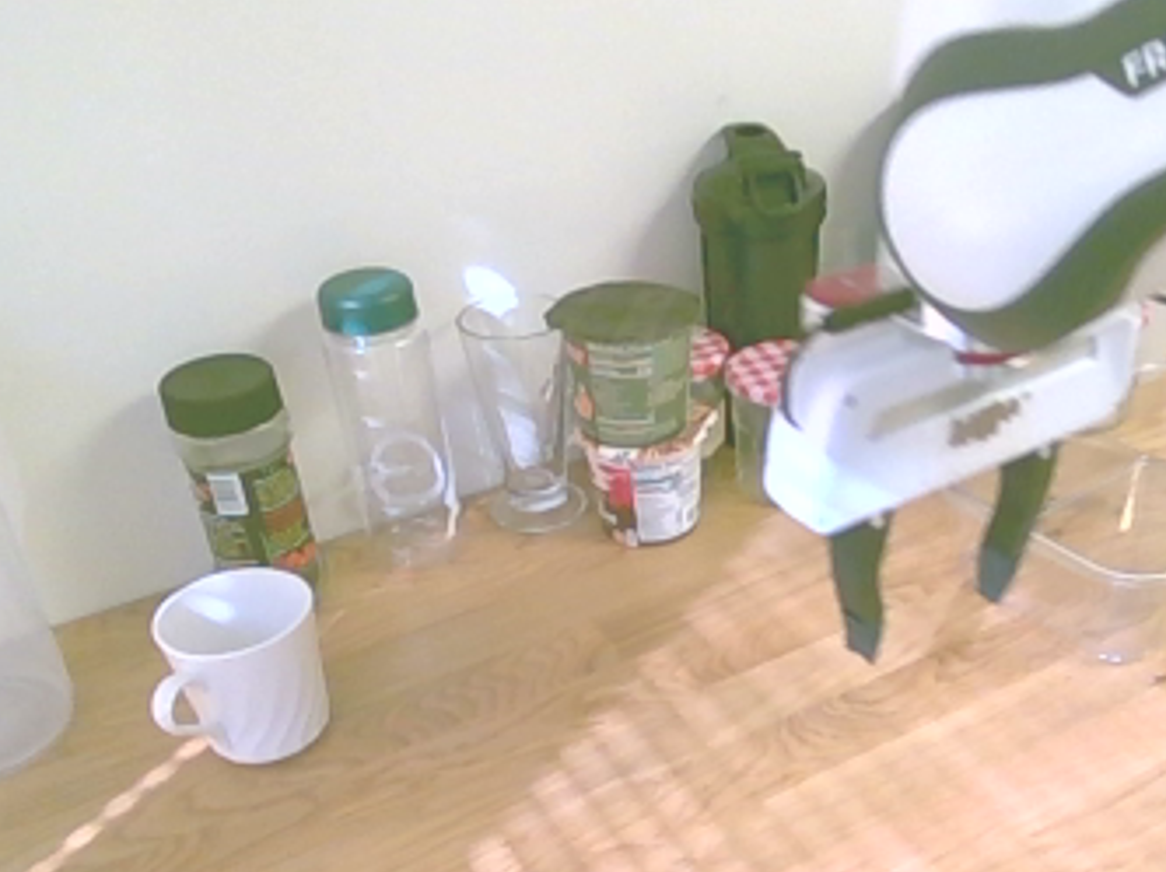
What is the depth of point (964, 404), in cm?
60.2
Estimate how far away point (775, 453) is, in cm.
57.6
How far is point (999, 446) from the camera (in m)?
0.63
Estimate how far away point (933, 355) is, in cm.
57.3
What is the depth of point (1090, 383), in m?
0.65
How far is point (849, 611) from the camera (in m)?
0.66
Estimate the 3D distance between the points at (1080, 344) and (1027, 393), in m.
0.04
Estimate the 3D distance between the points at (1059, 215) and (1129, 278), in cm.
3.2
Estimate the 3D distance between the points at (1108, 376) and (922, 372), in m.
0.13
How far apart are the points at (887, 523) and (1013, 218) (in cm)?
23.4
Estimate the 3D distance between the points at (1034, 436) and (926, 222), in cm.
23.8
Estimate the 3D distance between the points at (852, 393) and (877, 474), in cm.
4.7
